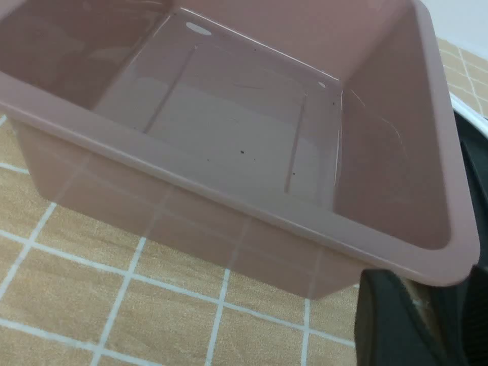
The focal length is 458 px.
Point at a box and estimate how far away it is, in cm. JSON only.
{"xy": [231, 203], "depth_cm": 15.9}
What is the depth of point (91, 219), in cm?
23.4
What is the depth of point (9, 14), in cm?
18.2
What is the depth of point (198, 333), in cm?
21.6
